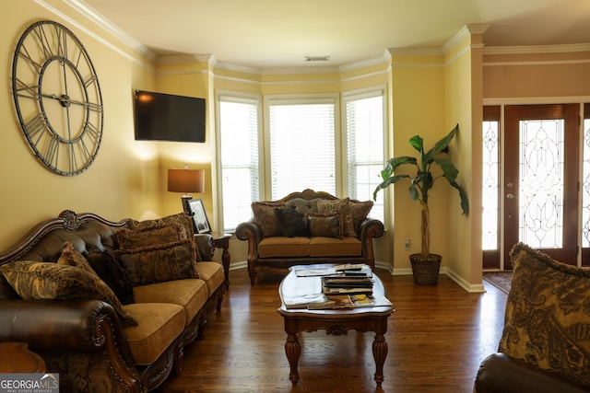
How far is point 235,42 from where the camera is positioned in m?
4.53

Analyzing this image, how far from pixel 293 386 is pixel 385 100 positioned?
378 cm

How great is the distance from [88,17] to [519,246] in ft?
12.2

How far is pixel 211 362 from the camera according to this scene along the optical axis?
9.29 feet

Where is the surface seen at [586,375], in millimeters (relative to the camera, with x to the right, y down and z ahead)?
(973, 597, 1354)

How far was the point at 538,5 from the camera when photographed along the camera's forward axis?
11.9ft

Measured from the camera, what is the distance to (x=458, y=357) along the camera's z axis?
282 centimetres

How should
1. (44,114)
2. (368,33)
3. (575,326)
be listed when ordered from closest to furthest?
(575,326)
(44,114)
(368,33)

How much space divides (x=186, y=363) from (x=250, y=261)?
192 centimetres

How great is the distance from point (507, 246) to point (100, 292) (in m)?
4.63

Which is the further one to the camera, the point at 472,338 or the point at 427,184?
the point at 427,184

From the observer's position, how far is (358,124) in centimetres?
554

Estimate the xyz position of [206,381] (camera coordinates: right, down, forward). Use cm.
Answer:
(-56, 117, 257)

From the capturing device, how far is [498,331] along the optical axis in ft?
10.7

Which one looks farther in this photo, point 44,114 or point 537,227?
point 537,227

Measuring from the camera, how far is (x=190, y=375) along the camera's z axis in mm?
2662

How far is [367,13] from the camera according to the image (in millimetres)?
3768

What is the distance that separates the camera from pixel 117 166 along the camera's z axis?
3967 mm

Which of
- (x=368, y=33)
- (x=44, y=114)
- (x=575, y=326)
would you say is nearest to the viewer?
(x=575, y=326)

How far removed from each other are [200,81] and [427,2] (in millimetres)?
2741

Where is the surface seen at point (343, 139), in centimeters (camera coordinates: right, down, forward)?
(68, -80, 568)

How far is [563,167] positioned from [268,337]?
4.10 meters

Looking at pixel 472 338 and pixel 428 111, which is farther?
pixel 428 111
